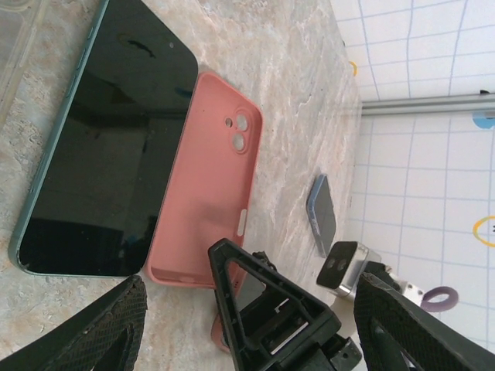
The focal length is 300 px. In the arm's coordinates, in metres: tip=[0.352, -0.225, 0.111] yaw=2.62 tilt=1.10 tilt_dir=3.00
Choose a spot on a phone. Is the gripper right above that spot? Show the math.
Phone: pixel (87, 223)
Where the gripper would land: (72, 244)
Offset right in the picture ≈ 0.008 m
Offset up in the picture ≈ 0.009 m
Picture right, in the arm's axes = (cos(yaw), sin(yaw)) = (cos(2.62), sin(2.62)) = (-0.867, 0.498)
Picture up, in the arm's axes = (-sin(yaw), cos(yaw)) = (-0.498, -0.867)
Move = offset right × picture right + offset up × picture up = 0.008 × (-0.867, 0.498) + 0.009 × (-0.498, -0.867) = (-0.011, -0.004) m
New position = tip + move = (0.352, -0.225) + (-0.011, -0.004) = (0.341, -0.229) m
Distance to move = √((-0.011)² + (-0.004)²) = 0.012 m
Lined up (within 0.02 m)? 0.012 < 0.02, so yes
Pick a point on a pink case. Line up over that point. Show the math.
Pink case: pixel (205, 204)
Where the gripper would land: (72, 244)
Offset right in the picture ≈ 0.102 m
Offset up in the picture ≈ 0.001 m
Picture right, in the arm's axes = (cos(yaw), sin(yaw)) = (cos(2.62), sin(2.62)) = (-0.867, 0.498)
Picture up, in the arm's axes = (-sin(yaw), cos(yaw)) = (-0.498, -0.867)
Move = offset right × picture right + offset up × picture up = 0.102 × (-0.867, 0.498) + 0.001 × (-0.498, -0.867) = (-0.089, 0.050) m
New position = tip + move = (0.352, -0.225) + (-0.089, 0.050) = (0.263, -0.175) m
Distance to move = √((-0.089)² + 0.050²) = 0.102 m
Already lined up (within 0.02 m)? 0.102 ≥ 0.02, so no
